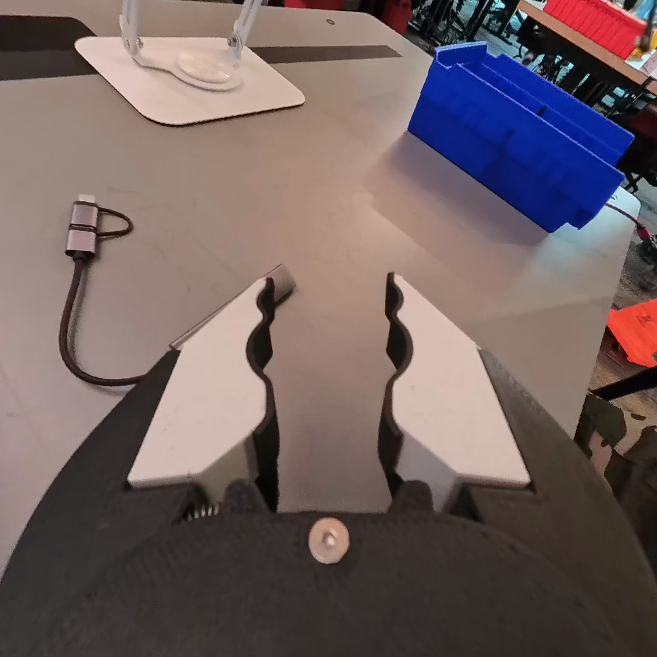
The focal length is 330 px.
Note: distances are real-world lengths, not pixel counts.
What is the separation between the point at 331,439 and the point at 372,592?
0.18 metres

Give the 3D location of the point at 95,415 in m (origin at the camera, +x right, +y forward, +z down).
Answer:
(-0.129, 0.185, 0.047)

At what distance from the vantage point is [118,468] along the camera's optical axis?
0.212 feet

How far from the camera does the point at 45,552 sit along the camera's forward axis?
0.05 metres

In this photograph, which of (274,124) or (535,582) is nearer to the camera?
(535,582)

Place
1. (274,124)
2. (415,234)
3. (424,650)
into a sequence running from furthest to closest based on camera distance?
1. (274,124)
2. (415,234)
3. (424,650)

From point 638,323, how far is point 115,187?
1.95 m

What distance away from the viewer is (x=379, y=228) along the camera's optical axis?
347mm

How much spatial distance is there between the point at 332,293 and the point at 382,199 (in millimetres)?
166

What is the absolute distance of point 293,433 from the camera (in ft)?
0.70

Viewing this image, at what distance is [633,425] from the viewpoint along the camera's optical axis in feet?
1.25

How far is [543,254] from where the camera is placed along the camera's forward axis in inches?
16.63

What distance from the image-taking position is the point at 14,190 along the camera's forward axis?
0.24 metres

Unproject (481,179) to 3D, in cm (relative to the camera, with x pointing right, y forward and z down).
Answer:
(22.5, 46.9, -22.0)

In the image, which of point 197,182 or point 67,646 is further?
point 197,182

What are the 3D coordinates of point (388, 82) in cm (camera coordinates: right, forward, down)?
(10.9, 57.1, -44.7)

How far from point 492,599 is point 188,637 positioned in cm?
3.9

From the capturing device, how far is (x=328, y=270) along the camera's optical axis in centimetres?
29.3

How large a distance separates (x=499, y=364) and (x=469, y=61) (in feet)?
2.13

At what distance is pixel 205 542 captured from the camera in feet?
0.17

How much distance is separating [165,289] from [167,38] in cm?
39.4

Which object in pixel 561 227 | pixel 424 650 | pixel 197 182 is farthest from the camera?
pixel 561 227

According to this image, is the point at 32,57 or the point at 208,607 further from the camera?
the point at 32,57
